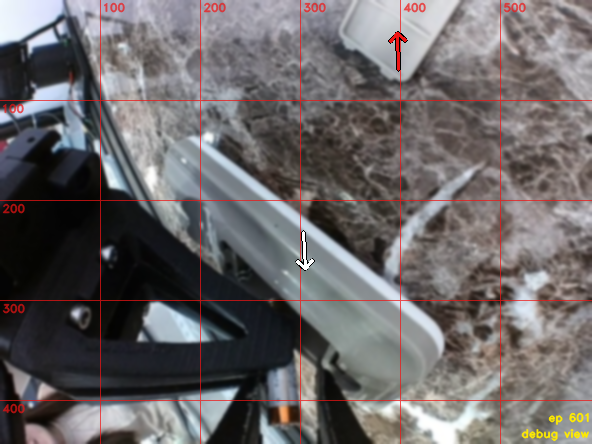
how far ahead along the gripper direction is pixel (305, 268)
0.013 meters
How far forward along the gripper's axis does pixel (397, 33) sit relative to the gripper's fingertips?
0.013 meters
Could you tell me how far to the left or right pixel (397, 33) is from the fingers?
0.026 meters to the right
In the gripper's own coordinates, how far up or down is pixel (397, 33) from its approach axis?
0.101 meters up
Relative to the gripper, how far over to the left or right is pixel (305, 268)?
0.005 meters to the right
